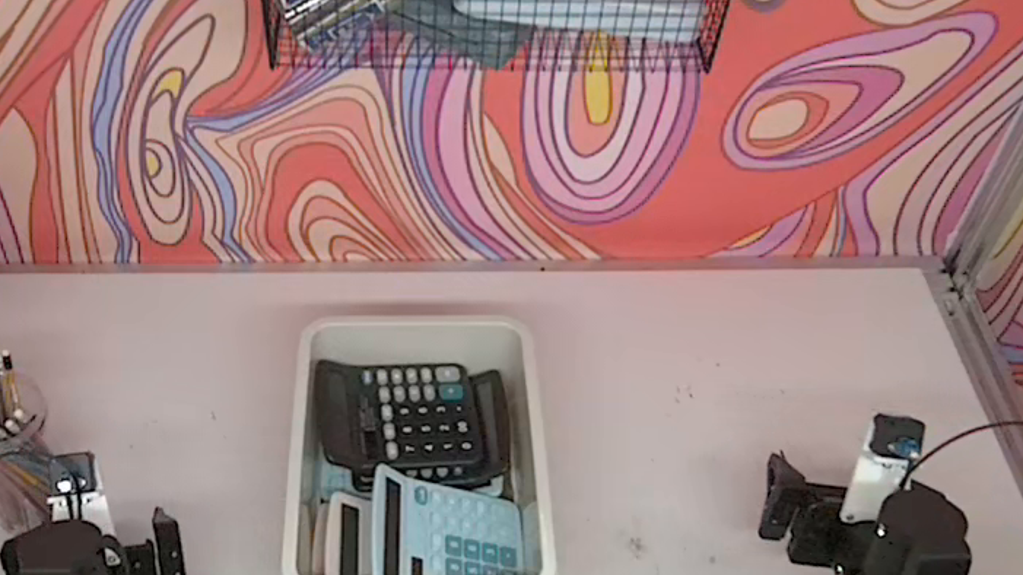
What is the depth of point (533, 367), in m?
0.953
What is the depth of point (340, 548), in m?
0.900
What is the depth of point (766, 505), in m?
0.917
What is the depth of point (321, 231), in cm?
123.1
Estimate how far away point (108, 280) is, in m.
1.240
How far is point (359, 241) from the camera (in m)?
1.236
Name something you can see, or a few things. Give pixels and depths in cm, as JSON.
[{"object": "black calculator", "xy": [441, 419], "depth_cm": 97.1}]
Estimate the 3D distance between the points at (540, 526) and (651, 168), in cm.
49.9
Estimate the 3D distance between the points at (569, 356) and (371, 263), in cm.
26.4
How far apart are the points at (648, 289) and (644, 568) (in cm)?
35.9
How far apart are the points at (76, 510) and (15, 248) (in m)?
0.544
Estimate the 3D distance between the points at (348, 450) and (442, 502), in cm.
9.5
